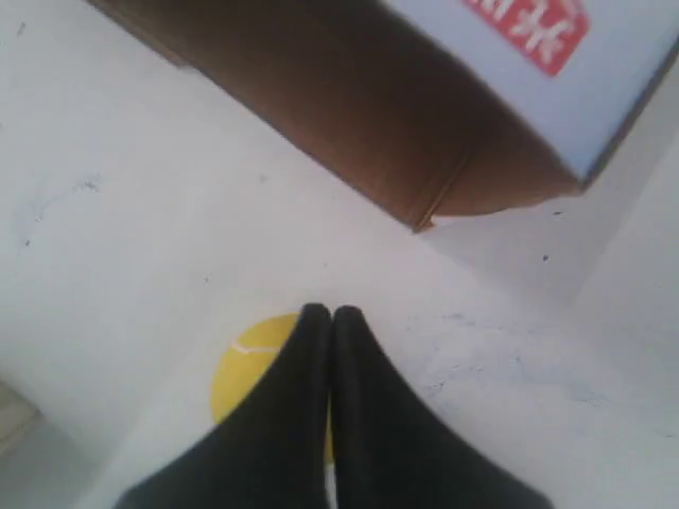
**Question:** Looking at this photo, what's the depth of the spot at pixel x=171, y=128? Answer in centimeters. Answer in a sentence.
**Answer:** Along the camera's viewing axis, the spot at pixel x=171, y=128 is 23.5 cm out.

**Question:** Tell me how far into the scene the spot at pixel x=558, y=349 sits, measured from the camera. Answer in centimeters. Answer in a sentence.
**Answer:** Relative to the camera, the spot at pixel x=558, y=349 sits at a depth of 24.9 cm.

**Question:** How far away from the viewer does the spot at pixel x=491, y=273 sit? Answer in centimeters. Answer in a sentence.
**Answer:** The distance from the camera to the spot at pixel x=491, y=273 is 24.9 cm.

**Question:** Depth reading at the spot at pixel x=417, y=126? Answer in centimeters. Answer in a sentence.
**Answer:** In camera coordinates, the spot at pixel x=417, y=126 has a depth of 24.7 cm.

